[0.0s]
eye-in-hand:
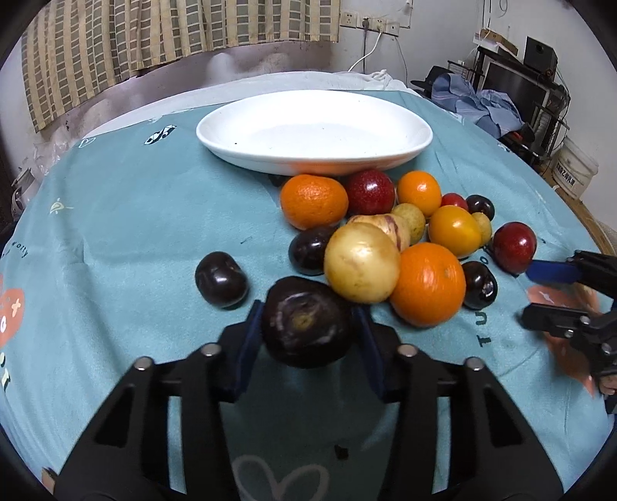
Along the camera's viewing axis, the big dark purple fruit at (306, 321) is 9.7cm out.
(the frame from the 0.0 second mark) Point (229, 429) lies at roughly 8.3cm from the camera.
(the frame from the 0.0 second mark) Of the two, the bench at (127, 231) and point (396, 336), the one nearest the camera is point (396, 336).
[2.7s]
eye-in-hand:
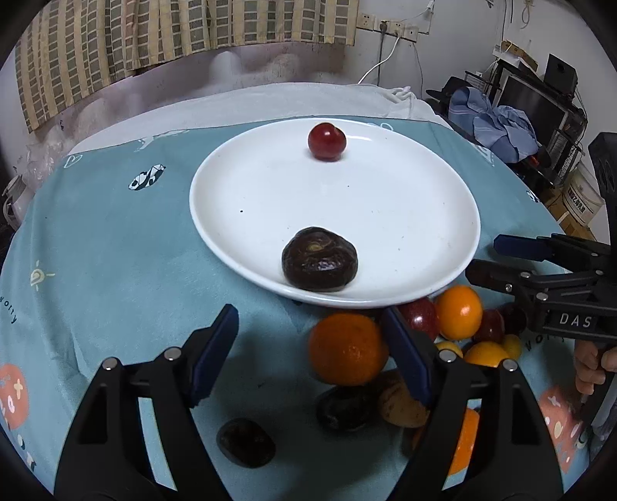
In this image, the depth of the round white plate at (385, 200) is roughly 21.9cm.
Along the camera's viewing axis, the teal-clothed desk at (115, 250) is 16.6cm out.
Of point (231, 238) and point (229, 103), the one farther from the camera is point (229, 103).
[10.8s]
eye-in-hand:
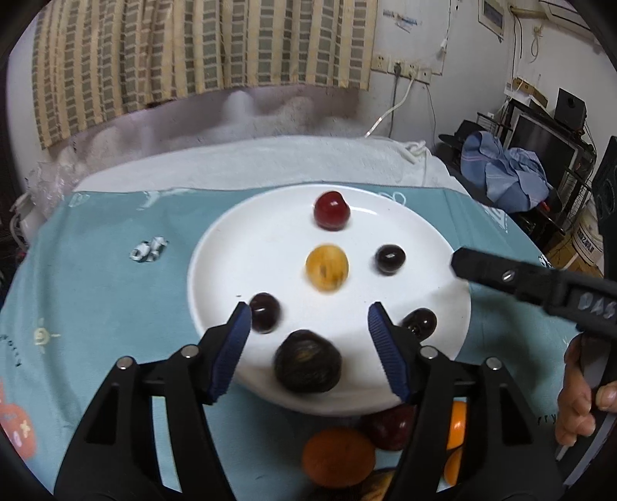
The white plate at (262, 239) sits 25.2cm from the camera.
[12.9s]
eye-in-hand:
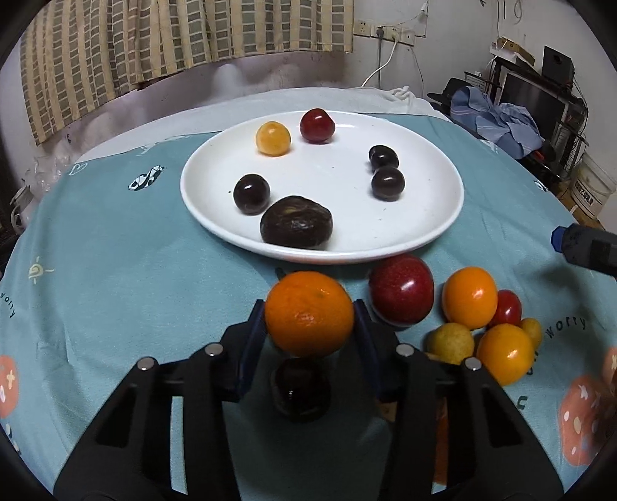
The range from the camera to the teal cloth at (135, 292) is 13.6cm.
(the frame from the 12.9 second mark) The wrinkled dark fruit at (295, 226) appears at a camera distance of 13.4cm.
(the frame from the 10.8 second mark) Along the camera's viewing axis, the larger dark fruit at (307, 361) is 13.5cm out.
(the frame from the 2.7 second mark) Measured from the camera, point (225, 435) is 8.4cm away.
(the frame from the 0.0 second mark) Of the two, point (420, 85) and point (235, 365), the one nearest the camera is point (235, 365).
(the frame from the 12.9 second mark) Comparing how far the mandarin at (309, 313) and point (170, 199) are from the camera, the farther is point (170, 199).
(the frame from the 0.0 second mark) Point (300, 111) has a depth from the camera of 31.1cm.
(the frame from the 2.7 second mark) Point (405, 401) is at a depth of 9.2cm.
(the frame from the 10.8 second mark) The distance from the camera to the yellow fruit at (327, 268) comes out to 19.5cm.
